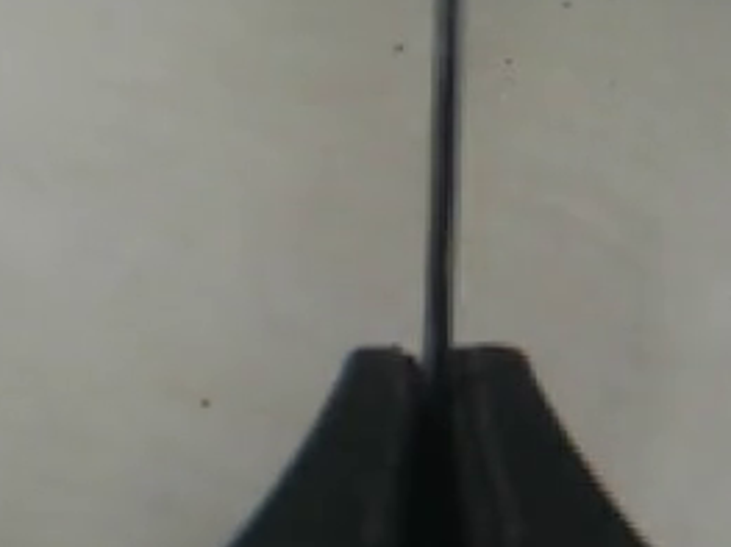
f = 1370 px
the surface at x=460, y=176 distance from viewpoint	23.6cm.
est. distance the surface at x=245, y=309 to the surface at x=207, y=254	1.2cm.
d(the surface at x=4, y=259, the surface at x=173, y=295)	3.1cm.
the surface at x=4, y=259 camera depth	24.7cm.
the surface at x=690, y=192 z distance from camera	23.0cm.
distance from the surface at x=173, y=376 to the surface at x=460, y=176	6.0cm.
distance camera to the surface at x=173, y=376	24.4cm.
